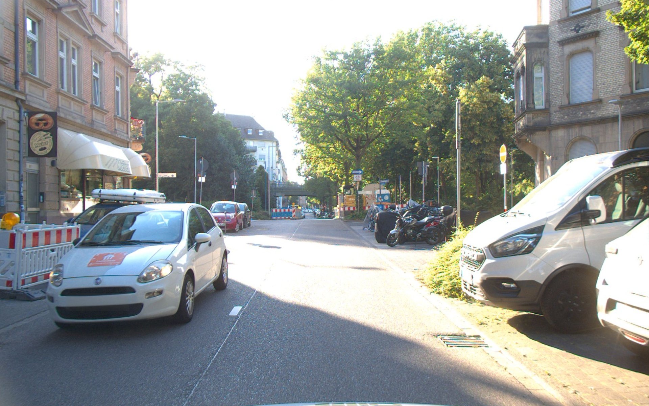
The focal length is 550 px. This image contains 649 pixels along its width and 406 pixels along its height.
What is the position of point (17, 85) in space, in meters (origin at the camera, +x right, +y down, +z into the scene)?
(-9.81, -3.40, 17.12)

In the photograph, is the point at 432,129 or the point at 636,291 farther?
the point at 432,129

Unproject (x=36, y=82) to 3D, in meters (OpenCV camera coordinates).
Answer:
(-9.69, -3.69, 18.01)

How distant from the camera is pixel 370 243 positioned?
65.5 ft

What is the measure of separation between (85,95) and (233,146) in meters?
38.9

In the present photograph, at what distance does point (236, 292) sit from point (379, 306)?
8.33 ft

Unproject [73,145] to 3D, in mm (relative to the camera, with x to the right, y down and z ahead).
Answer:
(-9326, -1879, 19894)

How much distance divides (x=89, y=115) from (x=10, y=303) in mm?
15436

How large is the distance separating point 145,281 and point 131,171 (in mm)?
18190

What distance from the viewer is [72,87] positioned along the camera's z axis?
21.0 m

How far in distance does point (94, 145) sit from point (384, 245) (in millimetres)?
11330

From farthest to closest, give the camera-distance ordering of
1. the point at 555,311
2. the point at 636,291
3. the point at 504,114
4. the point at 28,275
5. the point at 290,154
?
the point at 290,154, the point at 504,114, the point at 28,275, the point at 555,311, the point at 636,291

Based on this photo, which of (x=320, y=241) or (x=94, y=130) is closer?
(x=320, y=241)

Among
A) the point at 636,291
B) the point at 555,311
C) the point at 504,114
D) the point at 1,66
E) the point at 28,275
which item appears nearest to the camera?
the point at 636,291

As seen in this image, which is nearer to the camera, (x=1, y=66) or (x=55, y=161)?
(x=1, y=66)

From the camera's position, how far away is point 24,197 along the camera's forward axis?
17.5 meters

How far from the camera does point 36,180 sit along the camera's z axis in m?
18.8

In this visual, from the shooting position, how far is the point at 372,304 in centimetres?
815

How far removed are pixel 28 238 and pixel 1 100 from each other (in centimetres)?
889

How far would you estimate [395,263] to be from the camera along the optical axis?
1359 cm

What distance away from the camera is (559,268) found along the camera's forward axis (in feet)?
19.2

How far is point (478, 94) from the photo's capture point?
42.5 metres

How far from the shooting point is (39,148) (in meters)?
17.4
